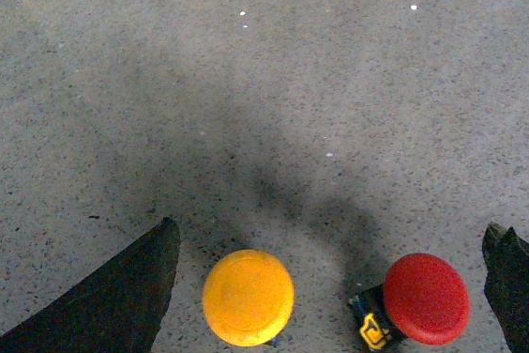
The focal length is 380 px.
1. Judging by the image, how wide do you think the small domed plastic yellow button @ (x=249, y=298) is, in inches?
1.5 in, roughly.
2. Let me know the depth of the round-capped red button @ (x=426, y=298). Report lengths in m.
The round-capped red button @ (x=426, y=298) sits about 0.157 m away.
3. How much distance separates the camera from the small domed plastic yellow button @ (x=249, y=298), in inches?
5.8 in from the camera.
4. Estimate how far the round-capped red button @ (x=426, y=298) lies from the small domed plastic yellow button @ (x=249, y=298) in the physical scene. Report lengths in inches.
Around 2.9 in.
